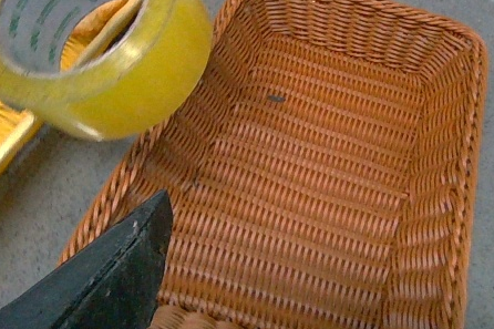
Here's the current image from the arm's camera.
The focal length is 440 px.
> If an object at the centre and the tape were listed from right to left, would the tape be listed after or before the centre object?
[a] before [b] after
[b]
> If you kept only the pixel columns with index above width / 2, would the tape still be visible?
[a] no [b] yes
[a]
